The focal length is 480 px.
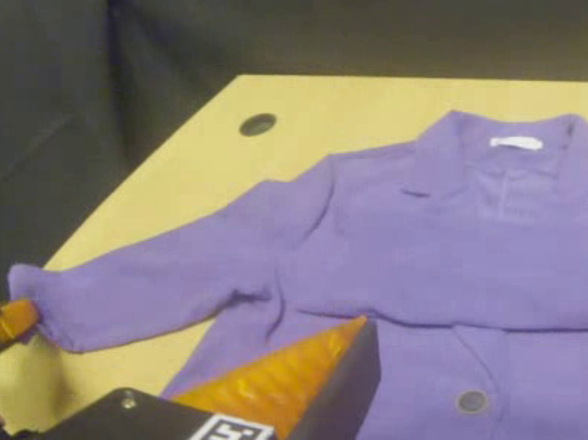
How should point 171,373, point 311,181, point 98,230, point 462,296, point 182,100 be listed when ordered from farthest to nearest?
1. point 182,100
2. point 98,230
3. point 311,181
4. point 171,373
5. point 462,296

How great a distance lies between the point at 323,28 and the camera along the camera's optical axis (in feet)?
2.177

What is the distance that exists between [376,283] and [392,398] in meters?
0.105

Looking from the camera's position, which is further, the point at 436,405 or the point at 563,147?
the point at 563,147

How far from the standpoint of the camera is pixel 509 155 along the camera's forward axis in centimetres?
44.1

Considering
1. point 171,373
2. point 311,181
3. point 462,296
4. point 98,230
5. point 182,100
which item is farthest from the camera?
point 182,100

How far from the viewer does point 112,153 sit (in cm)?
114.4

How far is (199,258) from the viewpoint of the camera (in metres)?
0.475

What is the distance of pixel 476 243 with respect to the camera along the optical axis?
0.362 meters

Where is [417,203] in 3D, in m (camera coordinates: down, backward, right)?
(-0.017, -0.434, 0.116)

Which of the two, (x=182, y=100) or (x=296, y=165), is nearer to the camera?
(x=296, y=165)

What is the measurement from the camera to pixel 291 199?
0.499m

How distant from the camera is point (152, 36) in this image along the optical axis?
0.909 meters

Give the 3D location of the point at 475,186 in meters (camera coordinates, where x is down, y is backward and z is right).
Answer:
(-0.035, -0.428, 0.172)

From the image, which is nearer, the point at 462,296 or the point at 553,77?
the point at 462,296

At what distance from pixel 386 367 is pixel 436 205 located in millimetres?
182

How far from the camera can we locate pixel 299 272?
1.371 feet

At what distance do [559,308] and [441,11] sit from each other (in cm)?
45.2

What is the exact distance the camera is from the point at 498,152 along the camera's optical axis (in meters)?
0.449

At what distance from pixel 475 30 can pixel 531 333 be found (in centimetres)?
44.3

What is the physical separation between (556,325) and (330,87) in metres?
0.513

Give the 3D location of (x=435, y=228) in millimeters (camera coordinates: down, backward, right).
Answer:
(10, -391, 119)

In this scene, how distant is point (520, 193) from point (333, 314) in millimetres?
214
